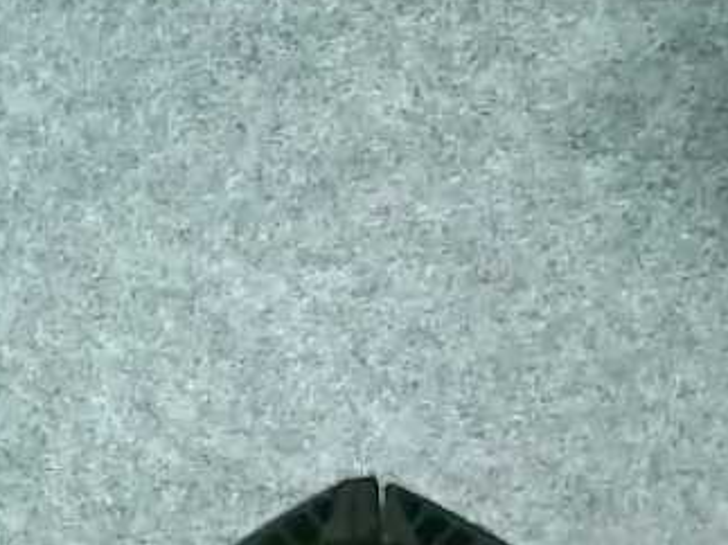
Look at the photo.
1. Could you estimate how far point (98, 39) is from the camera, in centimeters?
26.1 centimeters, roughly.
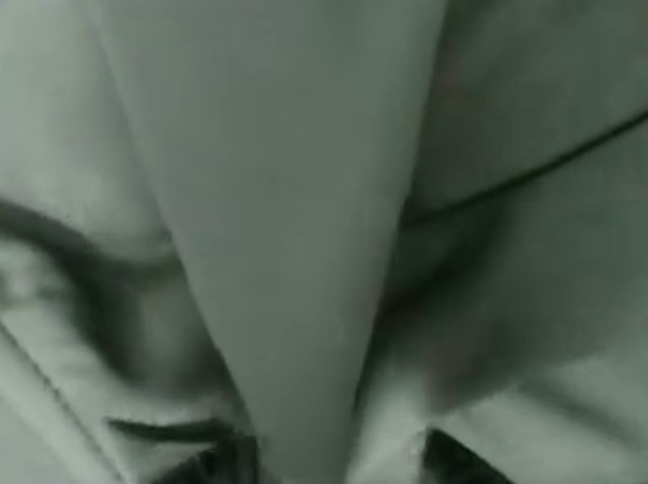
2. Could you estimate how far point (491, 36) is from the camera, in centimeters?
12.6 centimeters, roughly.
